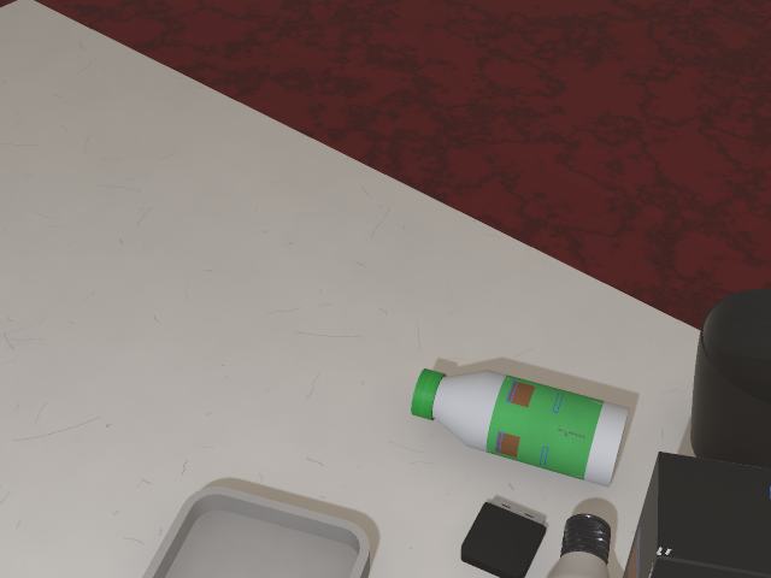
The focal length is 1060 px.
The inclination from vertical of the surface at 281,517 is 1°.
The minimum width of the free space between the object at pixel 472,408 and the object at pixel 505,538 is 2.6 centimeters.
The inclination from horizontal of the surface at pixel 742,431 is 83°.
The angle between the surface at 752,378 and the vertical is 9°.
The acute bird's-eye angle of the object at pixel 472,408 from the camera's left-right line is 20°.
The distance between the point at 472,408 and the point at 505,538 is 7.7 centimeters.
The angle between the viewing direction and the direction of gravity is 48°.
